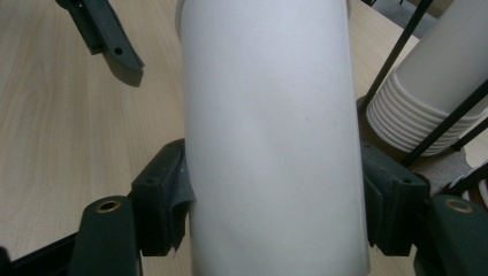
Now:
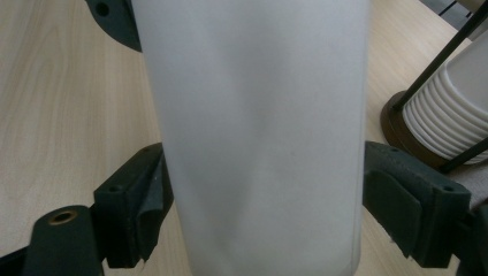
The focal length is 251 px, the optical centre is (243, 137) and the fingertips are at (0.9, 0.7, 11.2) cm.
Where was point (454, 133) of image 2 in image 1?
[408, 129]
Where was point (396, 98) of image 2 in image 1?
[359, 102]
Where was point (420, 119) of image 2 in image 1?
[380, 118]
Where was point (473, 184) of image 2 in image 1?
[433, 174]
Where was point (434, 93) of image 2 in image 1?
[389, 95]
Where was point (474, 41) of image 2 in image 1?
[420, 40]
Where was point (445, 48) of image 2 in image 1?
[392, 54]
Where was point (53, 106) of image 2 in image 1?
[39, 134]
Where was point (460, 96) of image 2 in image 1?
[409, 95]
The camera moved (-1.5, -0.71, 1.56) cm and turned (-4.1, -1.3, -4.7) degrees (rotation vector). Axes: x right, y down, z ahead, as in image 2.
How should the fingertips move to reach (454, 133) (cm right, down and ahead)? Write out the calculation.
Match in image 1: (408, 129)
Lens distortion: small
With the camera's turn undone = (408, 129) rotated by (4.1, 1.3, 4.7) degrees = (418, 125)
Shift in x = 418 - 454 = -36 px
Pixels from centre = 418 - 243 = 175 px
Depth = (focal length · move right - pixels from centre · move ahead) / shift = (251 · (-1.5) - 175 · 1.56) / (-36) = (-376.5 - 273) / (-36) = -649.5 / (-36) = 18.0 cm
Right of the camera ≈ 15.3 cm
Down from the camera ≈ -0.3 cm
Offset = (right, down, depth) - fingertips = (15.3, -0.3, 18.0) - (0.9, 0.7, 11.2) = (14.4, -1.0, 6.8) cm
If I closed now, would that point be between the fingertips? no
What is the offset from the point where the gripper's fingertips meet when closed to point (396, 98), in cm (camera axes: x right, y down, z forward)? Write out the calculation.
Match in image 1: (359, 102)
Lens distortion: small
With the camera's turn undone = (359, 102) rotated by (4.1, 1.3, 4.7) degrees = (371, 93)
Shift in x = 371 - 396 = -25 px
Pixels from centre = 371 - 243 = 128 px
Depth = (focal length · move right - pixels from centre · move ahead) / shift = (251 · (-1.5) - 128 · 1.56) / (-25) = (-376.5 - 199.68) / (-25) = -576.18 / (-25) = 23.0 cm
Right of the camera = (x - centre x) · depth / focal length = (396 - 243) · 23.0 / 251 = 14.0 cm
Down from the camera = (y - centre y) · depth / focal length = (98 - 137) · 23.0 / 251 = -3.6 cm
Offset = (right, down, depth) - fingertips = (14.0, -3.6, 23.0) - (0.9, 0.7, 11.2) = (13.1, -4.3, 11.8) cm
If I closed now, would that point be between the fingertips? no
